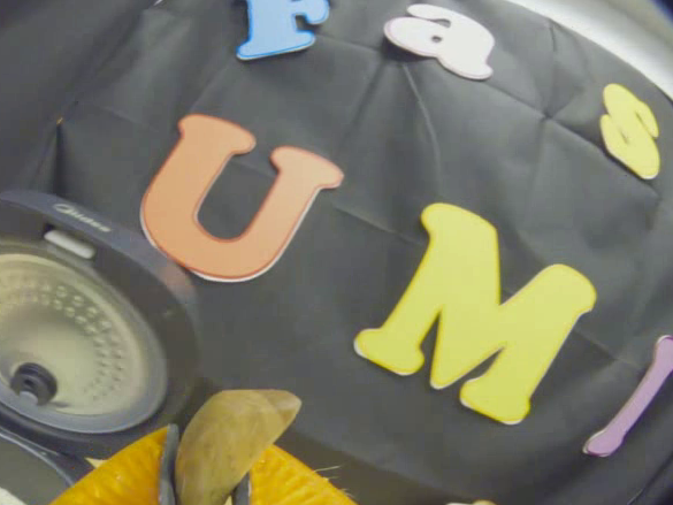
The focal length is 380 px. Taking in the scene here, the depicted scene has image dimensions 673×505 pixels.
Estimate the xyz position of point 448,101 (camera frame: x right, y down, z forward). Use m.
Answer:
(0.234, -0.313, 0.644)

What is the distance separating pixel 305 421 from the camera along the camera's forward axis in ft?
1.800

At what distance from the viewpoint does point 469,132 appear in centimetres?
62.7

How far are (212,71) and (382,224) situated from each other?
48.2 cm

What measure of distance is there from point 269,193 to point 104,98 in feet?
1.385

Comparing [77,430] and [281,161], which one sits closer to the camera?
[77,430]

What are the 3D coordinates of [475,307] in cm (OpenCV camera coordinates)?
(22.6, 8.7, 56.5)

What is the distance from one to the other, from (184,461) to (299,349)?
1.617 ft

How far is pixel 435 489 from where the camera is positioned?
20.65 inches

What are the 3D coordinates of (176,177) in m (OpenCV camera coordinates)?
(-0.273, -0.158, 0.619)

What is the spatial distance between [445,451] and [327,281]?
1.247ft

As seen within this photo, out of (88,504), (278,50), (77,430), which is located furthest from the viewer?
(278,50)

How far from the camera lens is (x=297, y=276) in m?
0.590

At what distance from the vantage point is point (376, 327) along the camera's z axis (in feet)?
1.879

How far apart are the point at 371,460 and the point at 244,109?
2.392 feet

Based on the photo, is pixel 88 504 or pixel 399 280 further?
pixel 399 280

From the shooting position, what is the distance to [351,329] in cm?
57.4

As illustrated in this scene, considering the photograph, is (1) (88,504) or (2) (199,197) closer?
(1) (88,504)

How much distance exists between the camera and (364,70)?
67.0cm

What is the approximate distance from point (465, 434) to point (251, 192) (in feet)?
1.894

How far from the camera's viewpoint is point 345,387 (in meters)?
0.558

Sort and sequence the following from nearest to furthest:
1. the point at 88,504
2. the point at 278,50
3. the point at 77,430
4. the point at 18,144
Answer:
1. the point at 88,504
2. the point at 77,430
3. the point at 18,144
4. the point at 278,50

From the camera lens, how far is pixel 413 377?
556 millimetres
